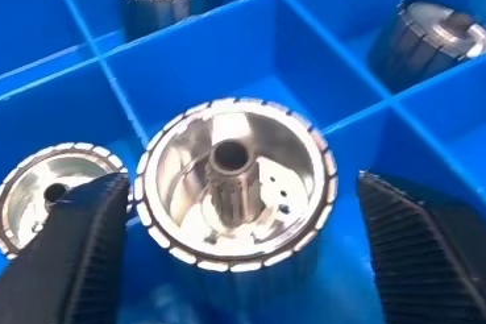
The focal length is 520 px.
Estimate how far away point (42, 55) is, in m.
0.18
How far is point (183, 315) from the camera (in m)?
0.13
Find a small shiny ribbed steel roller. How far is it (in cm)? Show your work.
Position in the image: (236, 183)
Edge pixels: (180, 115), (307, 275)
Size in pixels = sqrt((307 - 180)^2 + (275 - 115)^2) = 204 px
True size ≈ 4.3 cm
Distance = focal length * true size / size in pixels = 520 * 4.3 / 204 = 11.0 cm
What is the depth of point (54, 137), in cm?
14.9
